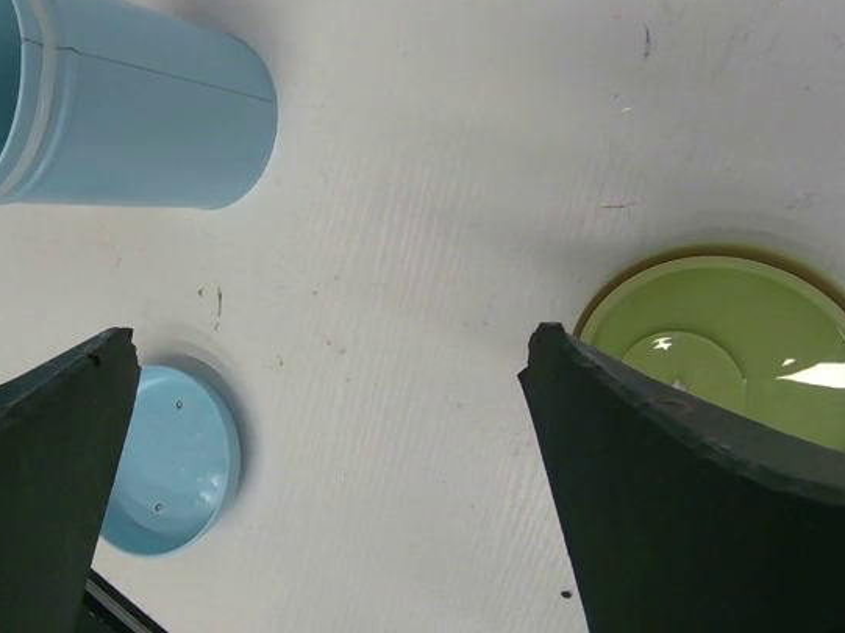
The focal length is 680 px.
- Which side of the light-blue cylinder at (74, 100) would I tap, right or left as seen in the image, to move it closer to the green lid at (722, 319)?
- Left.
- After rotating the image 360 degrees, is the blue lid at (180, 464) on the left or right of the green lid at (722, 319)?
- Left.
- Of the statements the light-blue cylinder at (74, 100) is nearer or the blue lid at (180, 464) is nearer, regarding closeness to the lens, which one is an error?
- The blue lid is nearer.
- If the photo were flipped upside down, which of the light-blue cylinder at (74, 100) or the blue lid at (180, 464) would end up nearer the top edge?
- The blue lid.
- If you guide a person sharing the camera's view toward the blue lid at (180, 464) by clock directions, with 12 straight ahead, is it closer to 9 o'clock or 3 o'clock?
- 9 o'clock.
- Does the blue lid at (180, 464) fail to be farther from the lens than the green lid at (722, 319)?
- No.
